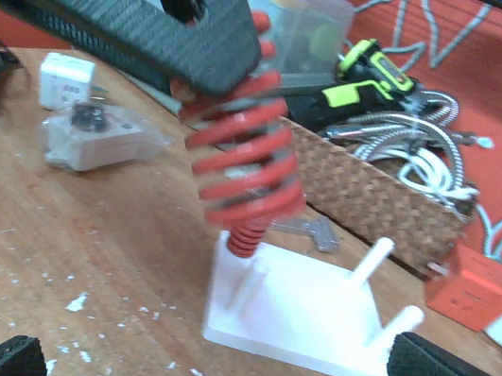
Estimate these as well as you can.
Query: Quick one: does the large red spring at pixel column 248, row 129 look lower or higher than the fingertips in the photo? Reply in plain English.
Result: In the photo, the large red spring at pixel column 248, row 129 appears higher than the fingertips.
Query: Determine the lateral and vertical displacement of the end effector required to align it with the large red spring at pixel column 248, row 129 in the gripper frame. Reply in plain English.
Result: To line the gripper up with the large red spring at pixel column 248, row 129 in its own frame, it should move 0.007 m to the right and 0.053 m up.
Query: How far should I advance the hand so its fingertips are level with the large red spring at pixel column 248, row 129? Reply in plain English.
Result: For the fingertips to be even with the large red spring at pixel column 248, row 129, the arm must advance 0.018 m.
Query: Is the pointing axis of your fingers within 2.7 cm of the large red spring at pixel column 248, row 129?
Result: no
